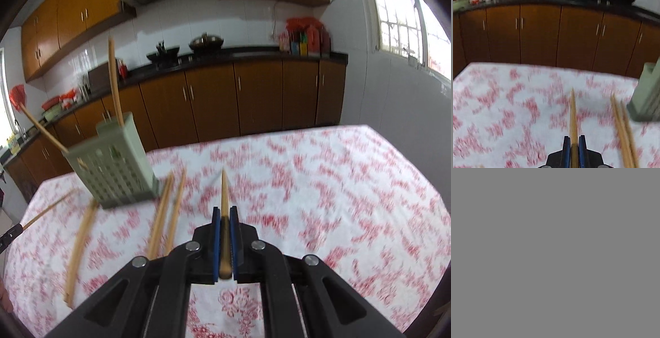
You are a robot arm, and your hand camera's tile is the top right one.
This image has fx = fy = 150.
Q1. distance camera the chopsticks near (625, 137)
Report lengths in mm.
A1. 226 mm

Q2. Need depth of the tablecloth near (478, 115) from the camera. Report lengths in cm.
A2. 25.3 cm

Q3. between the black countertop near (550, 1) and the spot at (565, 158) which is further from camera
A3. the black countertop near (550, 1)

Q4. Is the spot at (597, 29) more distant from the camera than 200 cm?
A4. nope

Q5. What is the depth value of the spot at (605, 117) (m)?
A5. 0.269 m

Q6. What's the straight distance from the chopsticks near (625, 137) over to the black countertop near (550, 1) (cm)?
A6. 127.4 cm

